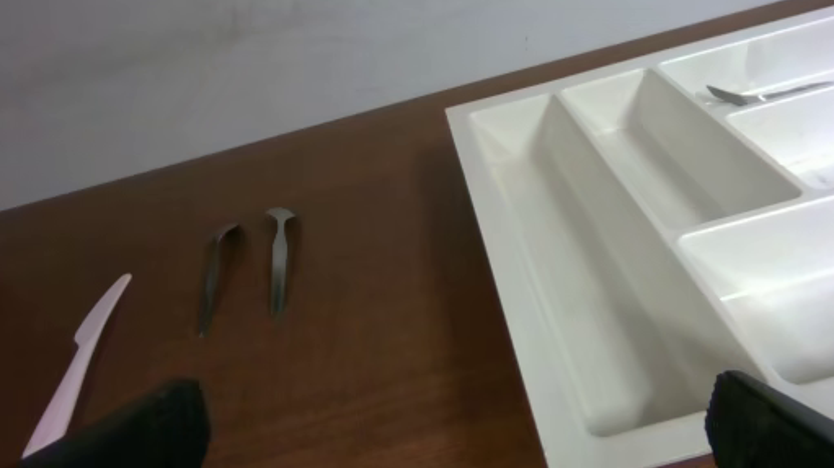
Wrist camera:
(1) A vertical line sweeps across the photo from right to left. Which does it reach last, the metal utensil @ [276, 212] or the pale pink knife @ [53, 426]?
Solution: The pale pink knife.
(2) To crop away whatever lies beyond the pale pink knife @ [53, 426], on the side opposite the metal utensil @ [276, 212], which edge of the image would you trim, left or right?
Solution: Left.
